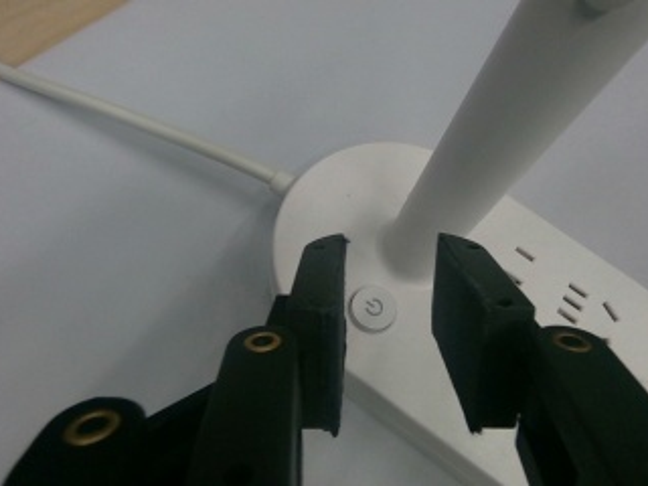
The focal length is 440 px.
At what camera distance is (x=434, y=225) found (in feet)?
0.361

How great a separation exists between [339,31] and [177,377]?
0.656ft

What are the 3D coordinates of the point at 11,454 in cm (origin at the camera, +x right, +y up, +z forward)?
(-10.0, -6.8, 14.6)

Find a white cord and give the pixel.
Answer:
(114, 110)

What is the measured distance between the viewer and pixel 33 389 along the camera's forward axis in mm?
154

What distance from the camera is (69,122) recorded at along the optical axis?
7.89 inches

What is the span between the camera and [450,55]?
0.253 metres

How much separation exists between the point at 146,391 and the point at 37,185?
9.8cm

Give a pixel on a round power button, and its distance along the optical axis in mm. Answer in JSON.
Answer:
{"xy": [373, 308], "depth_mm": 147}

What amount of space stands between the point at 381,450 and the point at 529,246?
0.096 m

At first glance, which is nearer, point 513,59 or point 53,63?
point 513,59

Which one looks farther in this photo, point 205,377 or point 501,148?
point 205,377

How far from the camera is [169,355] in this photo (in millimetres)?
164

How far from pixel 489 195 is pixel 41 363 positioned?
0.515 feet

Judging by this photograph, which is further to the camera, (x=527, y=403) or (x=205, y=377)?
(x=205, y=377)

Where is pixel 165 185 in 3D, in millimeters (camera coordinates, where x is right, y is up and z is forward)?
(-68, 25, 193)

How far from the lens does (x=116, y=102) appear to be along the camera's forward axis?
0.209 meters

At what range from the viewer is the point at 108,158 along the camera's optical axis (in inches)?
7.67

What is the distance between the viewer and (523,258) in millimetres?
165
